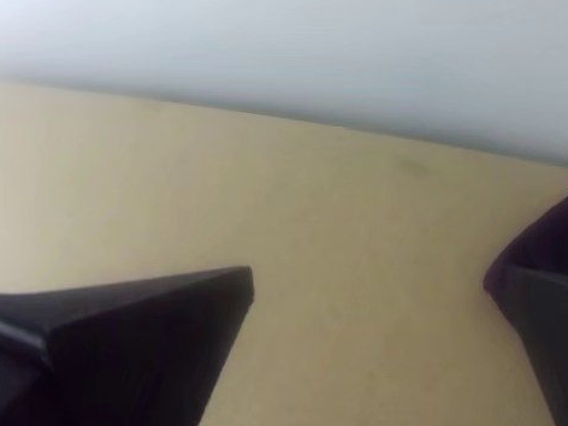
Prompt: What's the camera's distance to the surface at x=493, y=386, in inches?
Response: Approximately 9.6 in.

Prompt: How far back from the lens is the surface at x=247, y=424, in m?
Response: I'd say 0.247 m.

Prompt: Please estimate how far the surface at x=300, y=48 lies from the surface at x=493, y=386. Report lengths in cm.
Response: I get 43.5 cm.

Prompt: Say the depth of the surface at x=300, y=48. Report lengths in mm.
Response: Close to 495 mm.

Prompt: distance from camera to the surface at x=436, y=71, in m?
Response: I'd say 0.459 m.

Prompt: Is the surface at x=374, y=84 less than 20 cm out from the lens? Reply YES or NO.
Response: NO

